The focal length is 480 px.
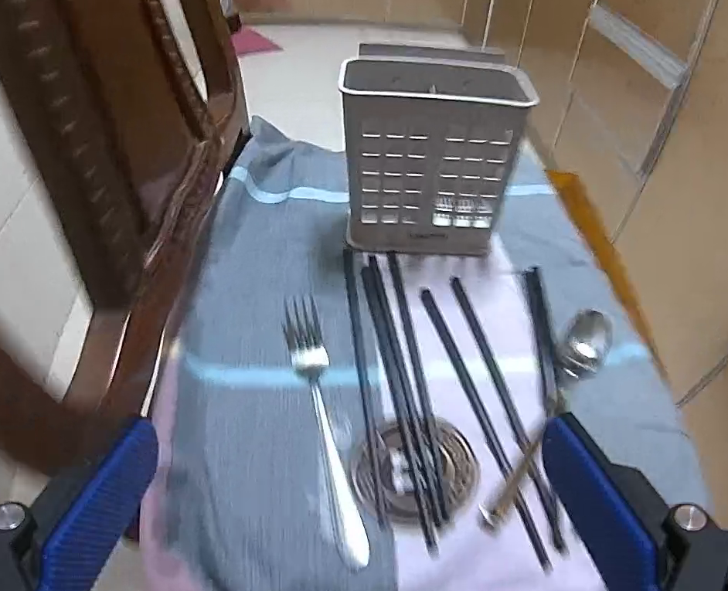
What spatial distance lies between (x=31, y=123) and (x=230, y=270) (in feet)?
0.785

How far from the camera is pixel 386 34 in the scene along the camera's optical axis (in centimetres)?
200.5

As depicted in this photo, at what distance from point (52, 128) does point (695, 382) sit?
3.029ft

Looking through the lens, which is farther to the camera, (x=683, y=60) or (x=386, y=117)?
(x=683, y=60)

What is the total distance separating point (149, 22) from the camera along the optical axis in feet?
0.827

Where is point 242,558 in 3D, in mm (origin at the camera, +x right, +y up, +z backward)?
(-73, -162, -253)

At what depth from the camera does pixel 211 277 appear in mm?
397

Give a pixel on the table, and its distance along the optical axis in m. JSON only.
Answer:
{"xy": [582, 222], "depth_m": 0.482}

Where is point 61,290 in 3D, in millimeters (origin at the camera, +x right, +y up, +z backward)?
(-594, 6, -799)

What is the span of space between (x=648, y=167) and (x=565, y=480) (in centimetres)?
94.1

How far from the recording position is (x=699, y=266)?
68.5 centimetres

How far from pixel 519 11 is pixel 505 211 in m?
1.338

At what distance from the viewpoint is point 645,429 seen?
307mm

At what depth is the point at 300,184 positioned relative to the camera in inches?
19.41

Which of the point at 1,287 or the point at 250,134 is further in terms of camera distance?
the point at 1,287

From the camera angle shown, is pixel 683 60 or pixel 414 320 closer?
pixel 414 320

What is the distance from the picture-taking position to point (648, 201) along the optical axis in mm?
831

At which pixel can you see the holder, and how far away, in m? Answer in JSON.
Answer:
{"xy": [435, 157], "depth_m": 0.362}

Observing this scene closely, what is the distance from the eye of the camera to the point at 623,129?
88.2cm
